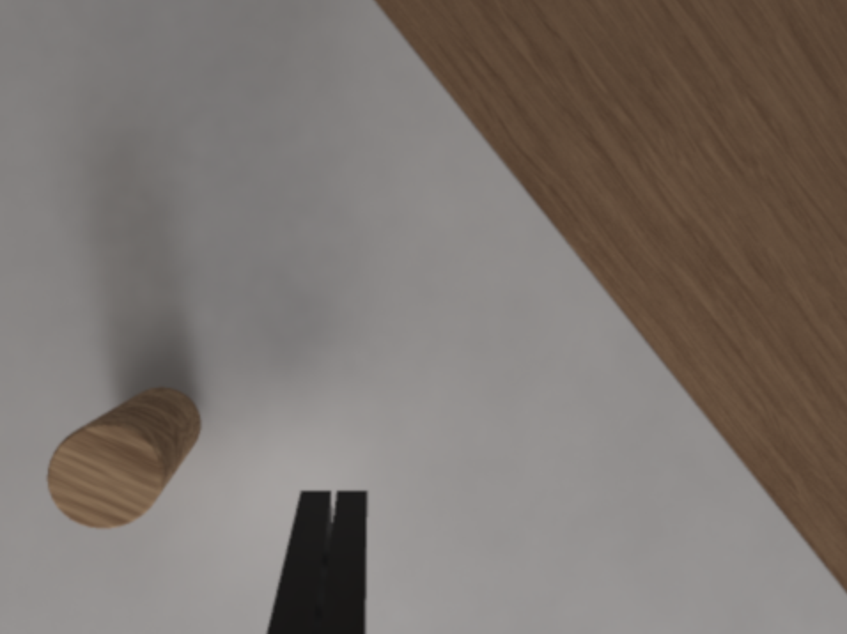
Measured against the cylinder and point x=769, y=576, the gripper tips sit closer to the cylinder.
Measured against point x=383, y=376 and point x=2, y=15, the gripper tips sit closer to point x=383, y=376.
